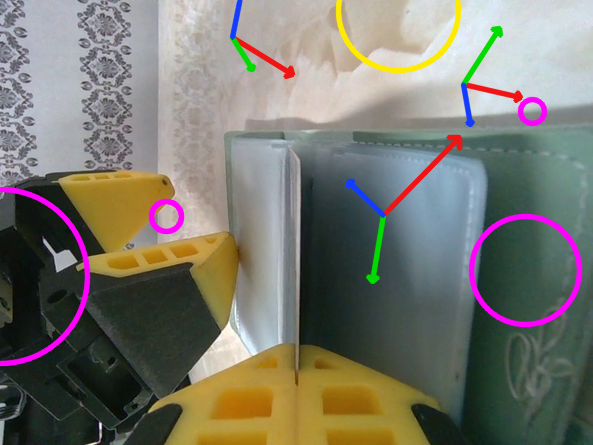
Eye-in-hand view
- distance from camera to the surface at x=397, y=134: 0.09 metres
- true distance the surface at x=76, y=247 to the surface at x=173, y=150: 0.21 metres
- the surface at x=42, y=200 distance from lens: 0.20 metres
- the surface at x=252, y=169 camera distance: 0.16 metres
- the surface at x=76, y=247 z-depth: 0.22 metres
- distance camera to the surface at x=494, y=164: 0.06 metres
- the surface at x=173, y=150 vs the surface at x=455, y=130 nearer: the surface at x=455, y=130
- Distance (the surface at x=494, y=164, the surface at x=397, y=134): 0.03 metres
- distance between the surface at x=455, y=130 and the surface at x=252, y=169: 0.10 metres
